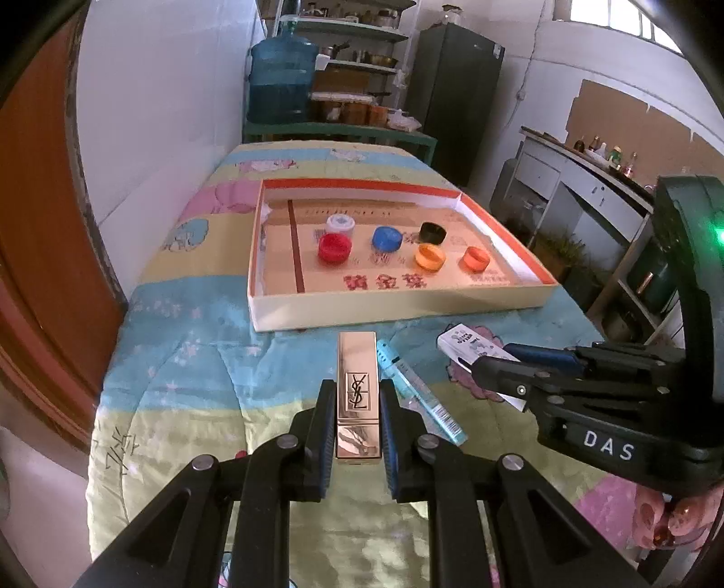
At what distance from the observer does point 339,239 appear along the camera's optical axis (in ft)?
0.825

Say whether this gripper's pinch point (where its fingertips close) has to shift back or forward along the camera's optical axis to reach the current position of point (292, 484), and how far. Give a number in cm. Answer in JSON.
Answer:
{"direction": "back", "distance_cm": 6.4}

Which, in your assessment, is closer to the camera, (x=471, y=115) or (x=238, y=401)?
(x=238, y=401)

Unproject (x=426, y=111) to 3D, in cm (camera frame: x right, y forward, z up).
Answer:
(50.4, 161.5, 152.2)

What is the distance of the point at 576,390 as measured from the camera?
0.270 feet

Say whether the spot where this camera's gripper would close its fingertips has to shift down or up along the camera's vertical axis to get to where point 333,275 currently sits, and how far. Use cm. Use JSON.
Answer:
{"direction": "up", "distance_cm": 6.9}

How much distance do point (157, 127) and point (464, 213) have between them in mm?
433

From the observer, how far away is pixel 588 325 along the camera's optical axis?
10.21 inches

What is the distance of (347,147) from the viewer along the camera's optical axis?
0.632 meters

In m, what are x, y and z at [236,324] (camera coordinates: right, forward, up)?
(-0.088, 0.187, -0.007)

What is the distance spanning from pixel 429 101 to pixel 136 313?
2204 mm

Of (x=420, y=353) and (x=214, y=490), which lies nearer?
(x=214, y=490)

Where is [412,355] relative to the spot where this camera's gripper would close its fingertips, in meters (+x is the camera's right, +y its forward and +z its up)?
(0.038, 0.063, 0.006)

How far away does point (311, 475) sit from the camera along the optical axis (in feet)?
0.227

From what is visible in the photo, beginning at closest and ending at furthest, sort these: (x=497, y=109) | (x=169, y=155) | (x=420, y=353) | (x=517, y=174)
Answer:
(x=420, y=353)
(x=169, y=155)
(x=517, y=174)
(x=497, y=109)

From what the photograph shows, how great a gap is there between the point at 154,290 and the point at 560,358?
12.13 inches

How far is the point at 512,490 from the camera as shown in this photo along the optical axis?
0.054 metres

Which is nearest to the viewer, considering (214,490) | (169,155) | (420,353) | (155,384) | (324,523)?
(214,490)

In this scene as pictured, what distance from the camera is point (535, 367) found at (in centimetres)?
11.7

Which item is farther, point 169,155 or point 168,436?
point 169,155

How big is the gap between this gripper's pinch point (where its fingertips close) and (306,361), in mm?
57

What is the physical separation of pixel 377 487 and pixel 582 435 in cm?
10.5

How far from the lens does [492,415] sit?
16.5 cm

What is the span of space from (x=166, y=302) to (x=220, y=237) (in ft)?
0.340

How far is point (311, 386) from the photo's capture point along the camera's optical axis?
0.539 feet

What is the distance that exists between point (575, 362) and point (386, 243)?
0.659ft

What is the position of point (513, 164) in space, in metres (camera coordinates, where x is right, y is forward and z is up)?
(0.991, 1.385, 0.964)
